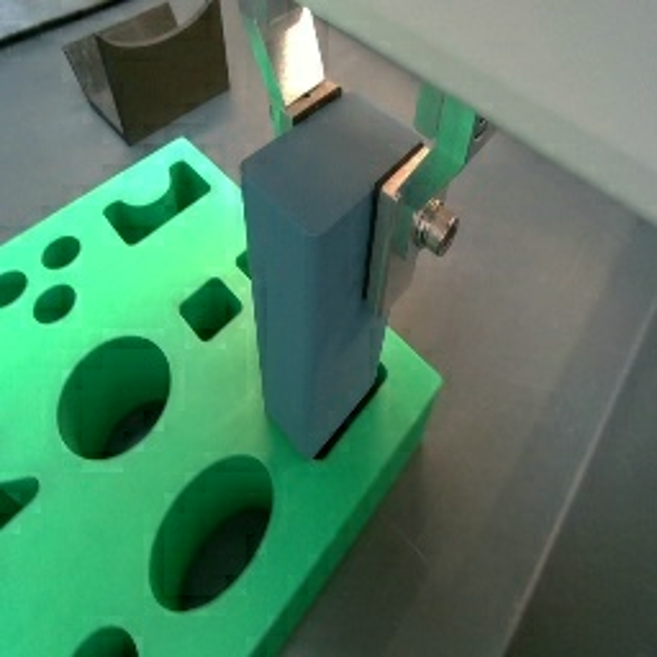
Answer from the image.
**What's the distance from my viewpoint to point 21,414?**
19 centimetres

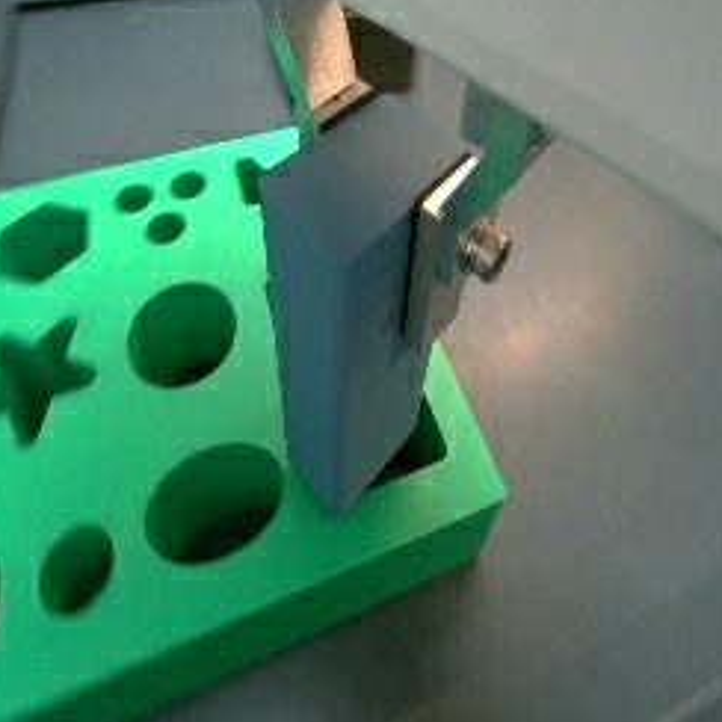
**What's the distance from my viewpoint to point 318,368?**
13 centimetres

